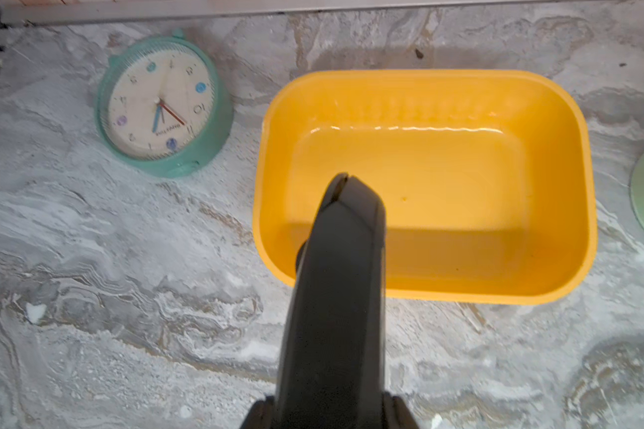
Exceeds 0.24 m in width: the green clock at x=163, y=106? Write 1 for yes and 0 for no. -> 0
I want to know how far the green clock at x=163, y=106 is from the camera. -> Approx. 0.313 m.
